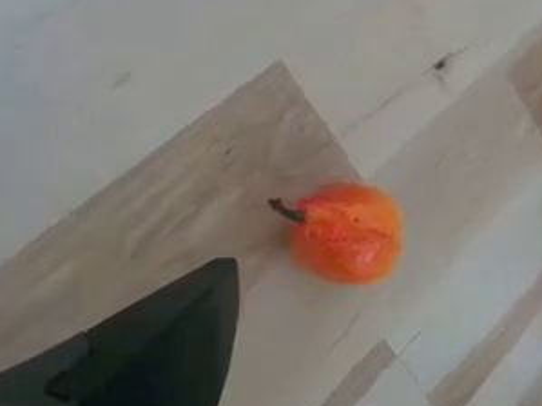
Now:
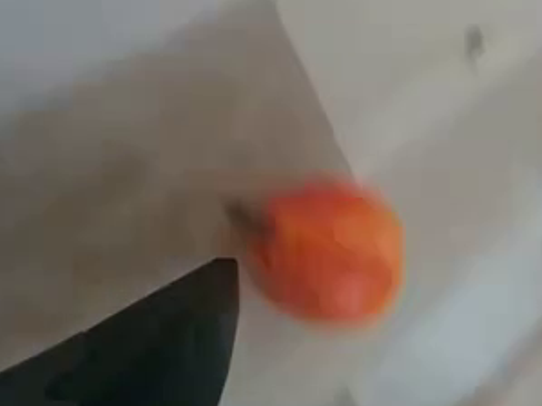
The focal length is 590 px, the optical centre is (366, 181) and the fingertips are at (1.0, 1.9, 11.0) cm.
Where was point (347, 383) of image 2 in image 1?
[380, 332]
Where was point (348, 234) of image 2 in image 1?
[358, 217]
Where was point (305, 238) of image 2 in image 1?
[327, 223]
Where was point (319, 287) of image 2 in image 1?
[343, 258]
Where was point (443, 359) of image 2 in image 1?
[459, 311]
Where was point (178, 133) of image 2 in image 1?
[232, 165]
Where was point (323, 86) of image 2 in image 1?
[329, 117]
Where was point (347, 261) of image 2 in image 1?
[361, 238]
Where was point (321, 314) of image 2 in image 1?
[348, 279]
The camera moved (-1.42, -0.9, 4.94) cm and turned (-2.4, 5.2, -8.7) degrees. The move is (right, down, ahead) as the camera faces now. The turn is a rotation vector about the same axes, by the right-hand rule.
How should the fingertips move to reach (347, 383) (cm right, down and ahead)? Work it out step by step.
In image 1: (380, 332)
Lens distortion: small
Corrected for the turn = (380, 332) rotated by (2.4, -5.2, 8.7) degrees = (306, 303)
Disparity in y = 303 - 383 = -80 px
Pixels from centre = 303 - 181 = 122 px
Depth = (focal length × move down - pixels from centre × move ahead) / disparity = (590 × (-0.9) - 122 × 4.94) / (-80) = (-531 - 602.68) / (-80) = -1133.68 / (-80) = 14.2 cm
Right of the camera = (x - centre x) × depth / focal length = (347 - 366) × 14.2 / 590 = -0.5 cm
Down from the camera = (y - centre y) × depth / focal length = (383 - 181) × 14.2 / 590 = 4.9 cm
From the fingertips = (right, down, depth) - fingertips = (-0.5, 4.9, 14.2) - (1.0, 1.9, 11.0) = (-1.5, 3.0, 3.2) cm
Between the fingers? no
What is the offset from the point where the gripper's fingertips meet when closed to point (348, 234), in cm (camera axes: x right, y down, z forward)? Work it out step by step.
In image 1: (358, 217)
Lens distortion: small
Corrected for the turn = (358, 217) rotated by (2.4, -5.2, 8.7) degrees = (301, 187)
Disparity in x = 301 - 348 = -47 px
Pixels from centre = 301 - 366 = -65 px
Depth = (focal length × move right - pixels from centre × move ahead) / disparity = (590 × (-1.42) - (-65) × 4.94) / (-47) = (-837.8 - (-321.1)) / (-47) = -516.7 / (-47) = 11.0 cm
Right of the camera = (x - centre x) × depth / focal length = (348 - 366) × 11.0 / 590 = -0.3 cm
Down from the camera = (y - centre y) × depth / focal length = (234 - 181) × 11.0 / 590 = 1.0 cm
From the fingertips = (right, down, depth) - fingertips = (-0.3, 1.0, 11.0) - (1.0, 1.9, 11.0) = (-1.3, -0.9, 0.0) cm
Between the fingers? yes
